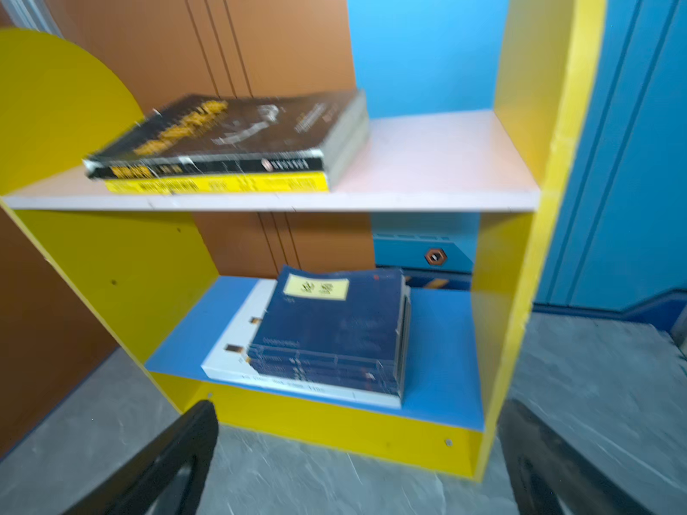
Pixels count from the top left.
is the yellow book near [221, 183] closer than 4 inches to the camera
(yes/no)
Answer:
no
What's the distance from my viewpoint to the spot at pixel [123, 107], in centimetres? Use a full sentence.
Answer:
The distance between the lens and the spot at pixel [123, 107] is 41.8 centimetres.
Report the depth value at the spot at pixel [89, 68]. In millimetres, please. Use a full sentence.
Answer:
The spot at pixel [89, 68] is at a depth of 377 millimetres.
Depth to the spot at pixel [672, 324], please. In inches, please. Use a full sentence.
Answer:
The spot at pixel [672, 324] is at a depth of 20.2 inches.
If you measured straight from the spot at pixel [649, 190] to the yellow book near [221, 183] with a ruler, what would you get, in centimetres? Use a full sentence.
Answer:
The Euclidean distance from the spot at pixel [649, 190] to the yellow book near [221, 183] measures 58.9 centimetres.
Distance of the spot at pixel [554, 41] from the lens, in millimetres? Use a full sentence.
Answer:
Measured from the camera, the spot at pixel [554, 41] is 144 millimetres away.
